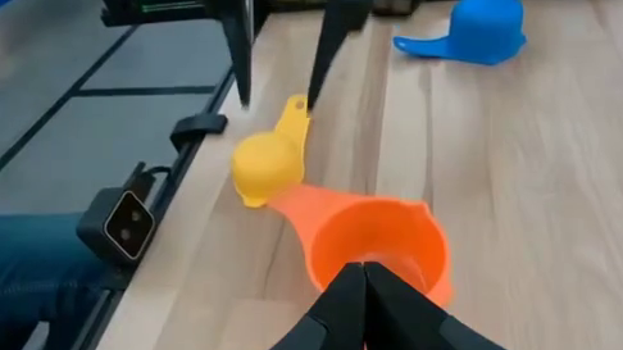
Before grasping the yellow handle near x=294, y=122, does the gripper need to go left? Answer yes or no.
yes

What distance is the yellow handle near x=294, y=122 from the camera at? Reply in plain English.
40.8 centimeters.

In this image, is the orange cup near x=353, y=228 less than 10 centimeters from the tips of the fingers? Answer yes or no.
no

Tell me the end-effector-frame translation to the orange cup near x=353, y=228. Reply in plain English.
Go 1.1 centimeters to the right, 5.4 centimeters down and 15.5 centimeters forward.

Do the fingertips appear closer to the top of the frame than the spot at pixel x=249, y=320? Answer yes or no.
Yes.

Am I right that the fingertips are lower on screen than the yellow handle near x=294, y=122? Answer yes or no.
Yes.

